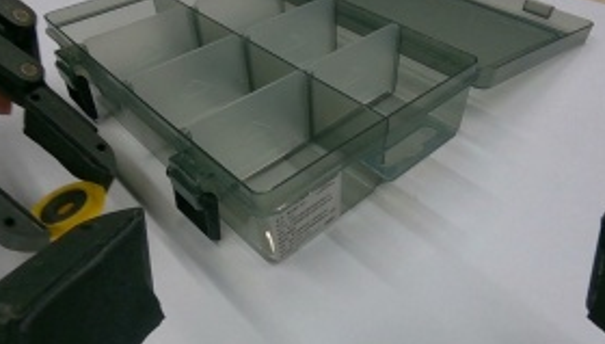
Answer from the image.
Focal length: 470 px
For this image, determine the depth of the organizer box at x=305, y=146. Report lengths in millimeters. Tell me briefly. Measured from the camera, the organizer box at x=305, y=146 is 235 mm away.
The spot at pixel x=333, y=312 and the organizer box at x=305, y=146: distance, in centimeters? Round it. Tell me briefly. The distance from the spot at pixel x=333, y=312 to the organizer box at x=305, y=146 is 9 cm.
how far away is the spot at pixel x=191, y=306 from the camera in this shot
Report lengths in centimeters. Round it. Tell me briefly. The spot at pixel x=191, y=306 has a depth from the camera of 18 cm.
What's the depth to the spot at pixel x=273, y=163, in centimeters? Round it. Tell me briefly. Measured from the camera, the spot at pixel x=273, y=163 is 23 cm away.
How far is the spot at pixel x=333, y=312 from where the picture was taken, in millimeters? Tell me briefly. The depth of the spot at pixel x=333, y=312 is 170 mm.
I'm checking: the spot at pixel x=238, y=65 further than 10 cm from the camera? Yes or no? yes
